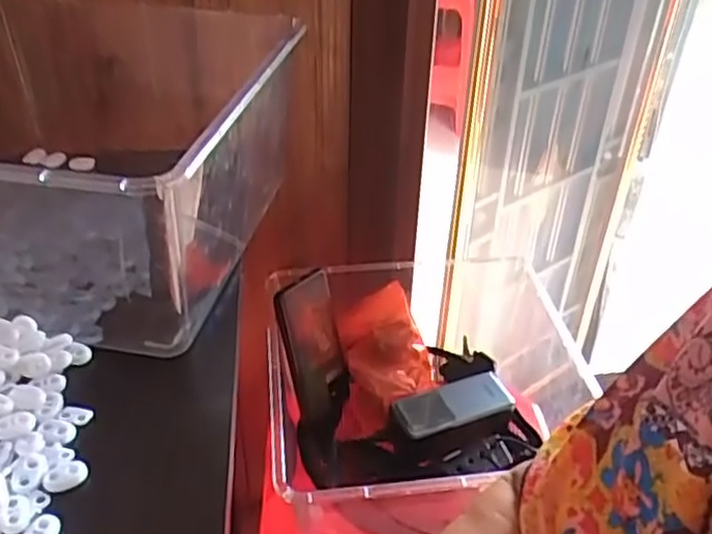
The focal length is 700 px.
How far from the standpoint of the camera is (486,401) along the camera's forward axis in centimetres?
76.0

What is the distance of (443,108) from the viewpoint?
2378 millimetres

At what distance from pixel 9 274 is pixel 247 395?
0.57 meters

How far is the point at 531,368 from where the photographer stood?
3.981 ft

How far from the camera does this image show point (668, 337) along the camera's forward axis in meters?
0.28

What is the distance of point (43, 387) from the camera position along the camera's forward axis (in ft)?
1.40

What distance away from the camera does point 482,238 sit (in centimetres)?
89.4

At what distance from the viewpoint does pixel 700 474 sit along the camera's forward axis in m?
0.22

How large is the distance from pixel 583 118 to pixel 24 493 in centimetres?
81.3

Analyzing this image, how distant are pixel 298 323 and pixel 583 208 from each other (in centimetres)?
53.5

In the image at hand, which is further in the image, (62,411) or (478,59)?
(478,59)

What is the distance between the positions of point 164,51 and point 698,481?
617mm

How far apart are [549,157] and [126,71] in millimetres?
542

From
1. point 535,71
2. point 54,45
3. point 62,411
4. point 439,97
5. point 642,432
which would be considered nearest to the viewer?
point 642,432

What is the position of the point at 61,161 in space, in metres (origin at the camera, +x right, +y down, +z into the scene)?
(-0.268, -0.096, 0.640)

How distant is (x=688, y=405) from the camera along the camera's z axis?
24.6 cm

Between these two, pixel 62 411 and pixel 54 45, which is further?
pixel 54 45

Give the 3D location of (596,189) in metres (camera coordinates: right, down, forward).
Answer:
(0.364, -0.117, 1.064)

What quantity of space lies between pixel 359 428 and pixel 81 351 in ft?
1.31

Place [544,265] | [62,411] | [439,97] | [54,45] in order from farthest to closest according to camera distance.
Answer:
[439,97]
[544,265]
[54,45]
[62,411]

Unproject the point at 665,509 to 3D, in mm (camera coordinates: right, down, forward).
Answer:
(104, 81, 235)

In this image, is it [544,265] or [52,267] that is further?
[544,265]

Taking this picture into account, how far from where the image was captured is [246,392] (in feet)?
3.28
